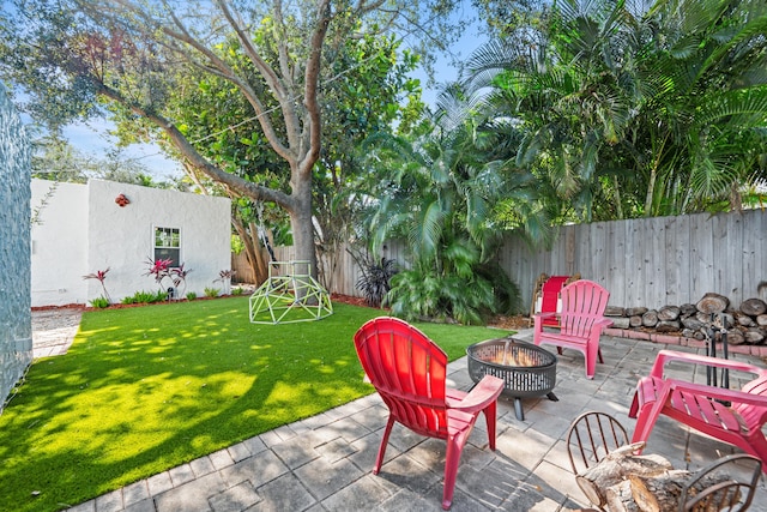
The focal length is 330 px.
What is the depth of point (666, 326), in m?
4.96
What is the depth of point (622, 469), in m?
1.28
